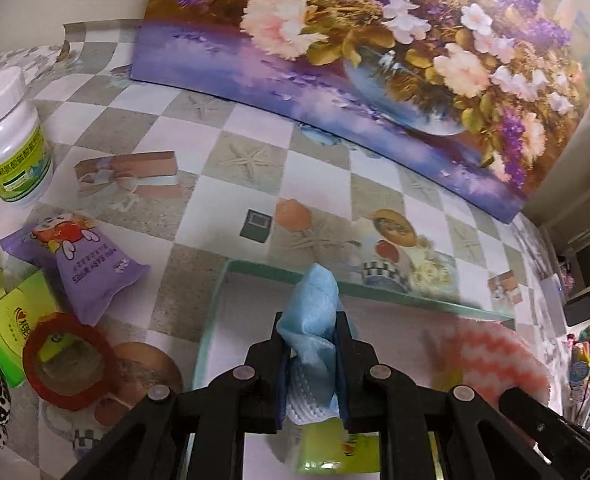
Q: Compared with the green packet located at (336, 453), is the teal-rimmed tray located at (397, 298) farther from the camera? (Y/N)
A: Y
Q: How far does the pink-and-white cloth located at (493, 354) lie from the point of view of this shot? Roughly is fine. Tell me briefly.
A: From the lens, the pink-and-white cloth located at (493, 354) is about 129 millimetres away.
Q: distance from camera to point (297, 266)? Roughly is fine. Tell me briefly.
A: Point (297, 266) sits 197 millimetres from the camera.
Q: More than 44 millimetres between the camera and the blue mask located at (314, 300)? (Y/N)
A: Y
